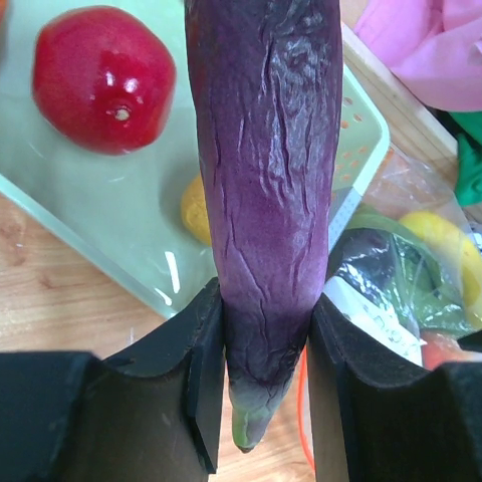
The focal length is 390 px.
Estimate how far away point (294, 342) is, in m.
0.12
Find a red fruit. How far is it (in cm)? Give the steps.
Pixel: (104, 70)
Edge pixels: (33, 80), (175, 80)
Apparent span = 175 - 33 = 142 px
True span ≈ 7.2 cm
Distance = focal length * true span / apparent span = 390 * 7.2 / 142 = 19.8 cm
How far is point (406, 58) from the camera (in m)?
0.34
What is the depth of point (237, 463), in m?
0.30
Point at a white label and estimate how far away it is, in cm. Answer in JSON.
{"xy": [381, 323], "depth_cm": 28.8}
